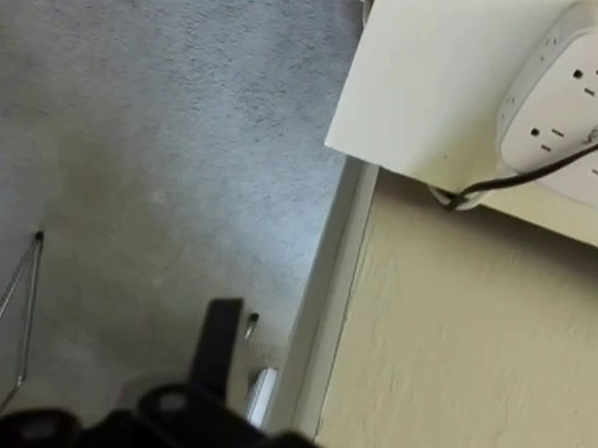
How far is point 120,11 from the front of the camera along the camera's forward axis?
50.57 inches

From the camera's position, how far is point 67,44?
134.4cm

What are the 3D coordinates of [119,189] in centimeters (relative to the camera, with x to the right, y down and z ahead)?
(-36.2, -7.0, 152.4)

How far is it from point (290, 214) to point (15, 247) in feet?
2.17

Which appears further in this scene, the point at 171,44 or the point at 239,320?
the point at 171,44

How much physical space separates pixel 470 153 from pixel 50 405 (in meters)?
1.78

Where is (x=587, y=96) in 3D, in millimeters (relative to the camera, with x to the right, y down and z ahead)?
(174, -77, 452)

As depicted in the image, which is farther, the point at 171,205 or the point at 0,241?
the point at 0,241

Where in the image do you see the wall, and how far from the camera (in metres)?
(470, 349), 0.500 metres

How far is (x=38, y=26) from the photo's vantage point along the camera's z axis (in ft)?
4.38

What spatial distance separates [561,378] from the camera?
19.72 inches

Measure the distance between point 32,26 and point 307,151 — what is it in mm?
533

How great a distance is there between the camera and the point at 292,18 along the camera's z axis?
122.4 centimetres

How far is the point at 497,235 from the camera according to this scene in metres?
0.59

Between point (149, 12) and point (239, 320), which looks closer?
point (239, 320)

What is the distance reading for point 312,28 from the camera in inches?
48.20

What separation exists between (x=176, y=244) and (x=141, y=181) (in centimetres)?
16.2

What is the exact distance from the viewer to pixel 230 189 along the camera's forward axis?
1463 millimetres
